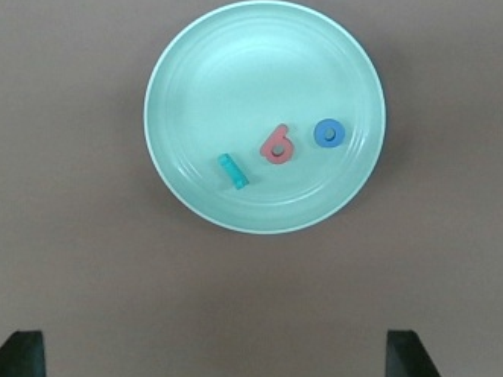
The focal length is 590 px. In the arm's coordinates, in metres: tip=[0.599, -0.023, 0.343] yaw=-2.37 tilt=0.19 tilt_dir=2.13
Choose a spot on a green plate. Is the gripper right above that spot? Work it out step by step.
Green plate: at (254, 69)
Going straight down, the gripper lands at: (257, 85)
Error right in the image: about -0.002 m
Error up in the image: about 0.014 m
Image right, in the arm's axes = (cos(yaw), sin(yaw)) = (cos(-2.37), sin(-2.37)) = (-0.717, -0.697)
Image up, in the arm's axes = (-sin(yaw), cos(yaw)) = (0.697, -0.717)
Move = error right * image right + error up * image up = -0.002 * (-0.717, -0.697) + 0.014 * (0.697, -0.717) = (0.011, -0.009) m
Goal = tip + move = (0.599, -0.023) + (0.011, -0.009) = (0.610, -0.032) m
Length of the move = sqrt(0.011^2 + (-0.009)^2) = 0.014 m
Lined up (within 0.02 m)? 0.014 < 0.02, so yes
